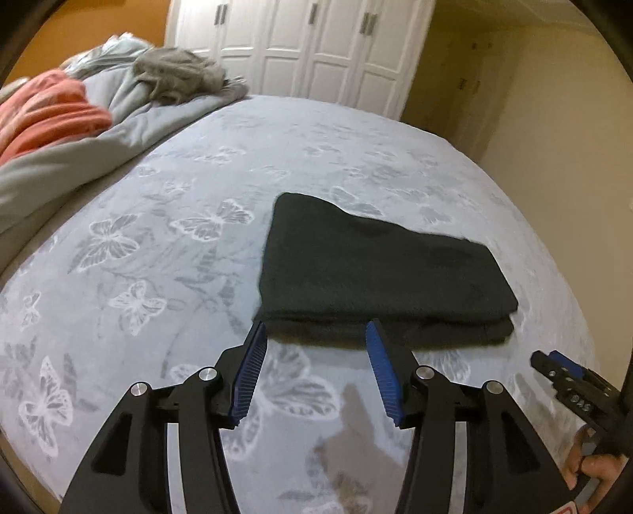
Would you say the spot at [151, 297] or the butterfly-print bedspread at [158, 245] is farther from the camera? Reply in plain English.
Looks like the butterfly-print bedspread at [158, 245].

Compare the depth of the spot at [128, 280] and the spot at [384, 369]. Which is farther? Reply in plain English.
My answer is the spot at [128, 280].

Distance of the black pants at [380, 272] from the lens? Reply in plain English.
Roughly 270 mm from the viewpoint.

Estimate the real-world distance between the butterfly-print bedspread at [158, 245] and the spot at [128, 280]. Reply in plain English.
Looks like 68 mm.

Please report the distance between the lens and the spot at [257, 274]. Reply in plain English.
The spot at [257, 274] sits about 279 mm away.

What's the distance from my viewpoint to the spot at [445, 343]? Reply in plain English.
Somewhere near 251 mm.

